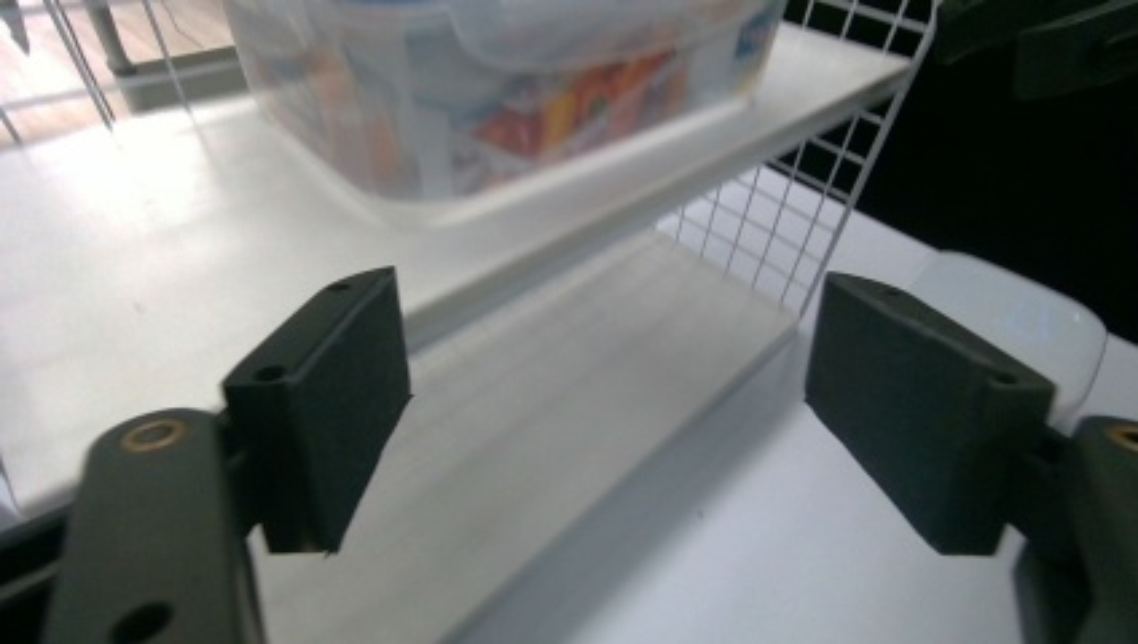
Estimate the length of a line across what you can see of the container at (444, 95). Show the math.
Real span: about 16.7 cm
Edges: (259, 100), (715, 100)
Apparent span = 715 - 259 = 456 px
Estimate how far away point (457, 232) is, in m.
0.167
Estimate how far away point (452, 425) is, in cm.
34.3
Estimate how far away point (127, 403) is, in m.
0.120
